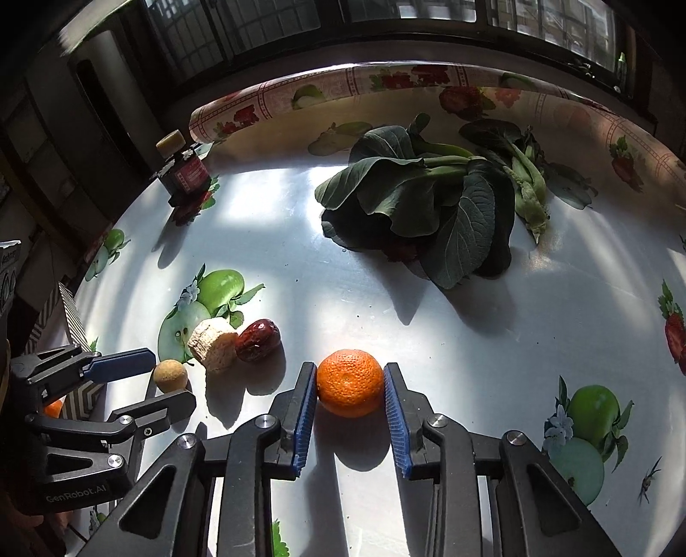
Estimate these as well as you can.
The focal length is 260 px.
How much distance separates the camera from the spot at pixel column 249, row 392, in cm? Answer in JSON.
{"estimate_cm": 13.8}
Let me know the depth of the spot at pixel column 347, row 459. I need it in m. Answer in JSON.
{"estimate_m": 0.112}
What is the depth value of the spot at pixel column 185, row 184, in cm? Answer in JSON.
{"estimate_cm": 25.0}
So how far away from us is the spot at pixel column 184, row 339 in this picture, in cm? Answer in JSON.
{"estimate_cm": 16.8}
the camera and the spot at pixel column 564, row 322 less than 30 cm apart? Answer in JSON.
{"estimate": true}
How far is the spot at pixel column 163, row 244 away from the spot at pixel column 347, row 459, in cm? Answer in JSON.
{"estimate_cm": 28.1}
